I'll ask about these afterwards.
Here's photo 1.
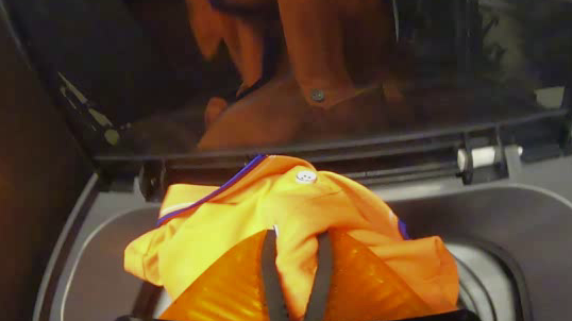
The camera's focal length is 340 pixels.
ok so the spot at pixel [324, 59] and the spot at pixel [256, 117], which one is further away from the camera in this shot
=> Out of the spot at pixel [324, 59] and the spot at pixel [256, 117], the one further from the camera is the spot at pixel [256, 117].
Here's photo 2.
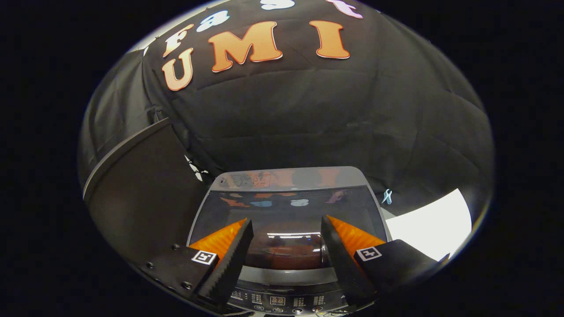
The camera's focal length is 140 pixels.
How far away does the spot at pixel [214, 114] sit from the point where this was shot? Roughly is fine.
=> The spot at pixel [214, 114] sits 692mm from the camera.
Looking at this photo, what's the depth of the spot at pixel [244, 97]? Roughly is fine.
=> From the viewpoint of this photo, the spot at pixel [244, 97] is 618mm away.
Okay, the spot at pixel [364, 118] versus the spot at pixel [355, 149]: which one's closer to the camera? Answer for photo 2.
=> Looking at the spot at pixel [364, 118] and the spot at pixel [355, 149], what sits nearer the lens is the spot at pixel [364, 118].
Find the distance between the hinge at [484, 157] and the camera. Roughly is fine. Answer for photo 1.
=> Seen from the camera, the hinge at [484, 157] lies at a depth of 202mm.
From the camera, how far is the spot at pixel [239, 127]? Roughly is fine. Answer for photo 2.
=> The spot at pixel [239, 127] is at a depth of 732mm.
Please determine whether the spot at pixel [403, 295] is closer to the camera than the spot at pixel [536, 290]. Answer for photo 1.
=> Yes.
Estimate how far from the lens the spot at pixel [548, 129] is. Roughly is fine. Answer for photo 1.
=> The depth at the spot at pixel [548, 129] is 192mm.
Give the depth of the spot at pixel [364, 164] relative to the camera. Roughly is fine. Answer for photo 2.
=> Measured from the camera, the spot at pixel [364, 164] is 785mm away.
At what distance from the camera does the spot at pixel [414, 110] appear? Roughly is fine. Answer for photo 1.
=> By my estimate, the spot at pixel [414, 110] is 198mm from the camera.
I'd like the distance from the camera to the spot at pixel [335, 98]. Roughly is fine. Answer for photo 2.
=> The range from the camera to the spot at pixel [335, 98] is 581mm.
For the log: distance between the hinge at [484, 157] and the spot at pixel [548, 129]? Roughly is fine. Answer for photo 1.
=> The straight-line distance between the hinge at [484, 157] and the spot at pixel [548, 129] is 60mm.
